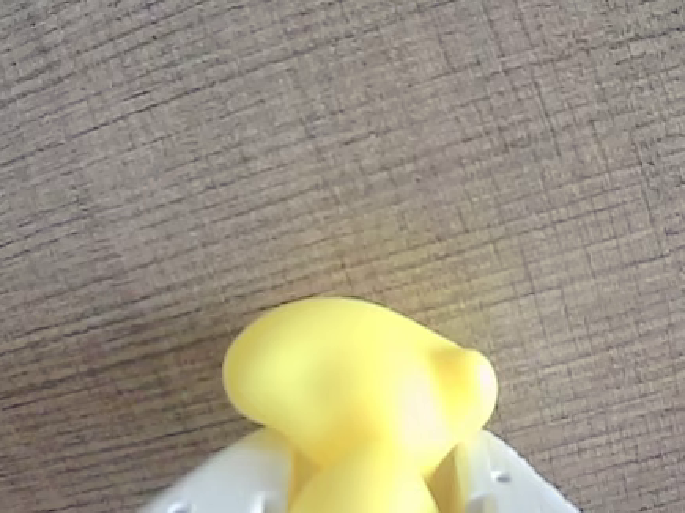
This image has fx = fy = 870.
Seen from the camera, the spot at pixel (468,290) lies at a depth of 0.10 m.
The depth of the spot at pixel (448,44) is 0.09 m.
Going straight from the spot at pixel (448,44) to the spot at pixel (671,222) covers 0.03 m.
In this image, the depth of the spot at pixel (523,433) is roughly 0.11 m.
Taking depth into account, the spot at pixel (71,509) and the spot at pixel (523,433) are 0.07 m apart.
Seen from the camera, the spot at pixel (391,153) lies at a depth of 0.10 m.
